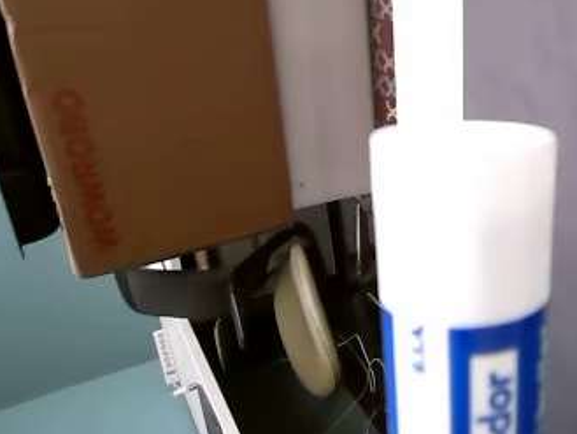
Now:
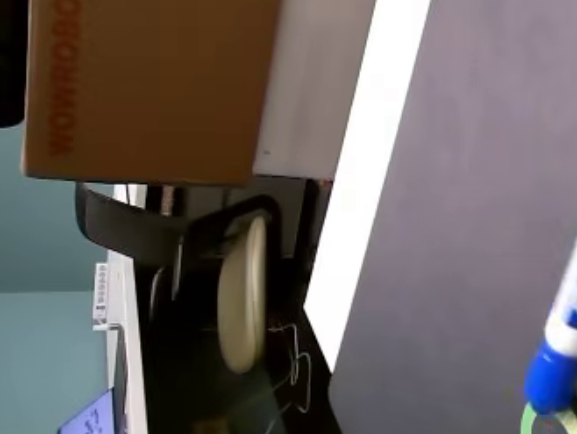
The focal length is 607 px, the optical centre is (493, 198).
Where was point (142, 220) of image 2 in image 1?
[186, 280]
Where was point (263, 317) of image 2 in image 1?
[330, 338]
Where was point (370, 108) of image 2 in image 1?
[421, 115]
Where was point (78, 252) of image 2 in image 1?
[129, 326]
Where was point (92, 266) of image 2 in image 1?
[149, 336]
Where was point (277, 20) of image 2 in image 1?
[272, 50]
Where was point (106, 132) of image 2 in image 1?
[143, 214]
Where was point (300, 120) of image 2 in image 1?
[323, 143]
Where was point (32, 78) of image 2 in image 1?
[56, 183]
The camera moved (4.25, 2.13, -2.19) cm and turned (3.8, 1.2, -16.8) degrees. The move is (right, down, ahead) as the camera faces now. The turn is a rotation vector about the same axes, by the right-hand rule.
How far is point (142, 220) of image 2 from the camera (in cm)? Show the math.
Match in image 1: (186, 280)
Lens distortion: small
With the camera's turn undone = (186, 280) rotated by (-3.8, -1.2, 16.8) degrees = (151, 226)
Shift in x = 151 - 142 = 9 px, too small to triangulate
Depth by eye ≈ 201.5 cm
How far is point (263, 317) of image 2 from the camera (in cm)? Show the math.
Match in image 1: (330, 338)
Lens distortion: small
With the camera's turn undone = (330, 338) rotated by (-3.8, -1.2, 16.8) degrees = (274, 325)
Shift in x = 274 - 263 = 11 px
Pixels from centre = 274 - 493 = -219 px
Depth = (focal length · move right - pixels from centre · move ahead) / shift = (607 · 4.25 - (-219) · (-2.19)) / 11 = (2579.75 - 479.61) / 11 = 2100.14 / 11 = 190.9 cm
